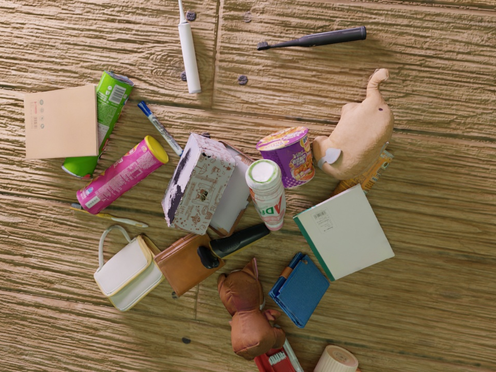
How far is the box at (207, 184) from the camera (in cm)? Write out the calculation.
Edge pixels: (227, 143), (192, 233)
Real size across the view ≈ 20.0 cm
Size in pixels = sqrt((227 - 192)^2 + (233 - 143)^2) = 97 px
Focal length ≈ 470 px
Depth = focal length * real size / size in pixels = 470 * 20.0 / 97 = 96.9 cm
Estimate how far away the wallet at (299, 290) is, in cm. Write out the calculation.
Edge pixels: (315, 264), (284, 312)
Real size across the view ≈ 12.3 cm
Size in pixels = sqrt((315 - 284)^2 + (312 - 264)^2) = 57 px
Depth = focal length * real size / size in pixels = 470 * 12.3 / 57 = 101.4 cm
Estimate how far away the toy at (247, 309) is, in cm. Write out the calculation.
Edge pixels: (242, 268), (263, 354)
Real size across the view ≈ 19.3 cm
Size in pixels = sqrt((263 - 242)^2 + (354 - 268)^2) = 89 px
Depth = focal length * real size / size in pixels = 470 * 19.3 / 89 = 101.9 cm
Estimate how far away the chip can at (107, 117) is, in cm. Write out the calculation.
Edge pixels: (121, 75), (76, 177)
Real size across the view ≈ 24.0 cm
Size in pixels = sqrt((121 - 76)^2 + (177 - 75)^2) = 111 px
Depth = focal length * real size / size in pixels = 470 * 24.0 / 111 = 101.6 cm
